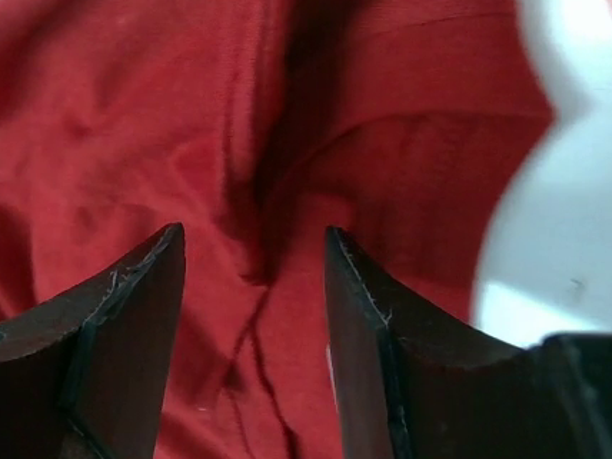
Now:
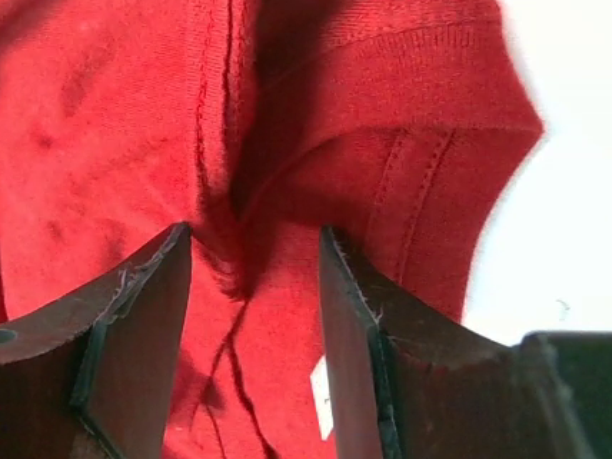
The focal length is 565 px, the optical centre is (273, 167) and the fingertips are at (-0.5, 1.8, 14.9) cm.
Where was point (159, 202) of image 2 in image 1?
[187, 189]
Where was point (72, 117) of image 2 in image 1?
[106, 108]
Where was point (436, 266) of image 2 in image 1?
[452, 248]
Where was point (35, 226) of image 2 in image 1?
[66, 212]
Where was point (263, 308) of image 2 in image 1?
[286, 291]
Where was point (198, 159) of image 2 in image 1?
[225, 147]
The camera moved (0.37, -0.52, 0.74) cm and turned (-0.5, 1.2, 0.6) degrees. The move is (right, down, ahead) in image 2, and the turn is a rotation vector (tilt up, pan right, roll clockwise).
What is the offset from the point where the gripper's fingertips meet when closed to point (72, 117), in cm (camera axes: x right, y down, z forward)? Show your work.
Match in image 1: (106, 108)
Lens distortion: small
Without the rotation = (106, 108) rotated by (0.5, -1.2, -0.6) degrees = (92, 104)
Disparity in x = 92 − 72 = 20 px
Pixels from centre = 92 − 273 = -181 px
Depth = (focal length × move right − pixels from centre × move ahead) / disparity = (565 × 0.37 − (-181) × 0.74) / 20 = (209.05 − (-133.94)) / 20 = 342.99 / 20 = 17.1 cm
Right of the camera = (x − centre x) × depth / focal length = (72 − 273) × 17.1 / 565 = -6.1 cm
Down from the camera = (y − centre y) × depth / focal length = (117 − 167) × 17.1 / 565 = -1.5 cm
Offset = (right, down, depth) − fingertips = (-6.1, -1.5, 17.1) − (-0.5, 1.8, 14.9) = (-5.6, -3.3, 2.2) cm
Would closing now pinch that exact spot? no
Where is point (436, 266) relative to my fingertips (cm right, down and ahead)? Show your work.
Match in image 1: (452, 248)
Lens distortion: small
Without the rotation = (452, 248) rotated by (0.5, -1.2, -0.6) degrees = (440, 241)
Disparity in y = 241 − 266 = -25 px
Pixels from centre = 241 − 167 = 74 px
Depth = (focal length × move down − pixels from centre × move ahead) / disparity = (565 × (-0.52) − 74 × 0.74) / (-25) = (-293.8 − 54.76) / (-25) = -348.56 / (-25) = 13.9 cm
Right of the camera = (x − centre x) × depth / focal length = (436 − 273) × 13.9 / 565 = 4.0 cm
Down from the camera = (y − centre y) × depth / focal length = (266 − 167) × 13.9 / 565 = 2.4 cm
Offset = (right, down, depth) − fingertips = (4.0, 2.4, 13.9) − (-0.5, 1.8, 14.9) = (4.5, 0.6, -1.0) cm
Would closing now pinch that exact spot? maybe
